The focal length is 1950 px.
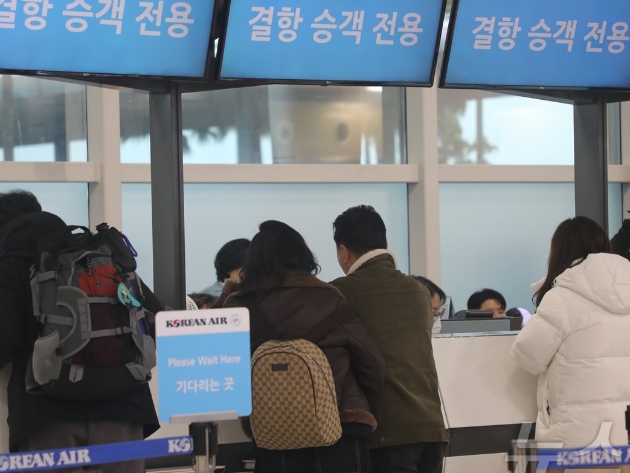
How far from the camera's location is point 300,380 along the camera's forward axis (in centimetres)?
600

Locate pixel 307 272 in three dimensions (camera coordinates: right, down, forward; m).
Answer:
(-0.03, 0.12, 6.36)

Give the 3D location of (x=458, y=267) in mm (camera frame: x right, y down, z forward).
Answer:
(1305, 278, 17763)

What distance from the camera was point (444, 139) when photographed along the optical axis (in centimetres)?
1769

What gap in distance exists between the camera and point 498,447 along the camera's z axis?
8.12 m

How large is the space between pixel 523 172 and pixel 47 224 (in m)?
11.9

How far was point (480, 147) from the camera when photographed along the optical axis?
58.6 ft

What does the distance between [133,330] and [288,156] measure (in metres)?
10.9

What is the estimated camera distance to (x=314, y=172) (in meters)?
16.5

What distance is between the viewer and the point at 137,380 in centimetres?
599

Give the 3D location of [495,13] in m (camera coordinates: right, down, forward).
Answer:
(0.81, -1.00, 8.75)

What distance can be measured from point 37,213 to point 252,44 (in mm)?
2052

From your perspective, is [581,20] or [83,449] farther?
[581,20]

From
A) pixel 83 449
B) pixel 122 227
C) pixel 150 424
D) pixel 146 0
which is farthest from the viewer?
pixel 122 227

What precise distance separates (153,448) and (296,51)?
3.22 meters

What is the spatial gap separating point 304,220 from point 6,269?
11.1 m

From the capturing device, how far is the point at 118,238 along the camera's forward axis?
20.2 feet

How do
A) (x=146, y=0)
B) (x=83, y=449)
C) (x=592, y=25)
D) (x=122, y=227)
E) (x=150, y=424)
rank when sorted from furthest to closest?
(x=122, y=227) → (x=592, y=25) → (x=146, y=0) → (x=150, y=424) → (x=83, y=449)

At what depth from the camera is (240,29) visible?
806 cm

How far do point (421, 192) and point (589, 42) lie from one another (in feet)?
26.1

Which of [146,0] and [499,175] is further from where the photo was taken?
[499,175]

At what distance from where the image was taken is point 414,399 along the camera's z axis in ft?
22.0

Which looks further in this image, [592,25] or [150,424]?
[592,25]
